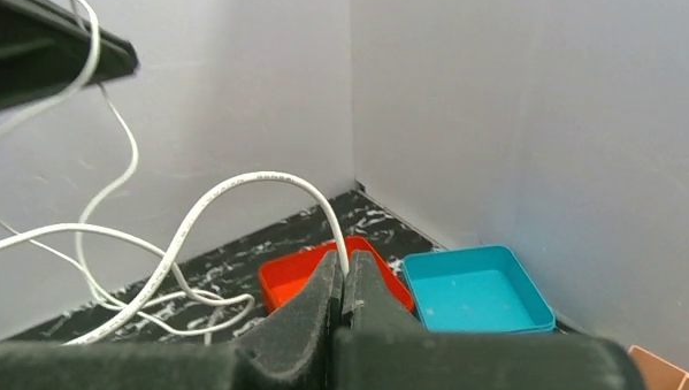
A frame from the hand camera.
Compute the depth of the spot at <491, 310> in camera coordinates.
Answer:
Roughly 76 cm.
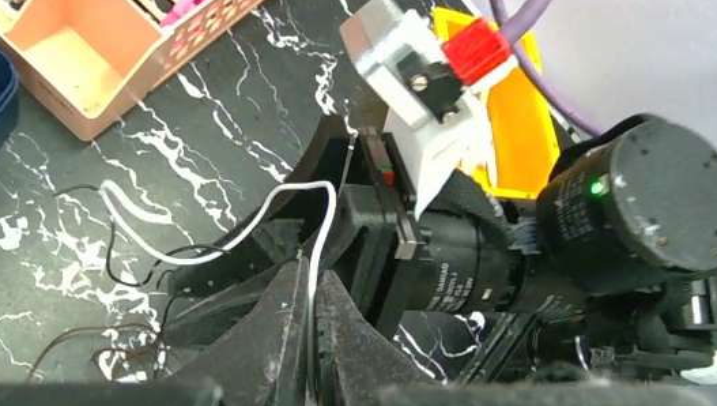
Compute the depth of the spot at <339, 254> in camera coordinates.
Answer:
Roughly 23 cm.
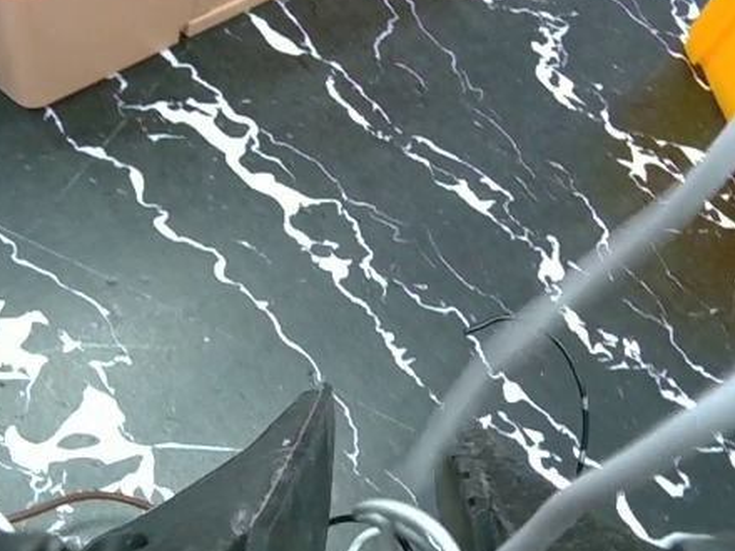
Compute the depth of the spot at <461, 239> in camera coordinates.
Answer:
Roughly 26 cm.
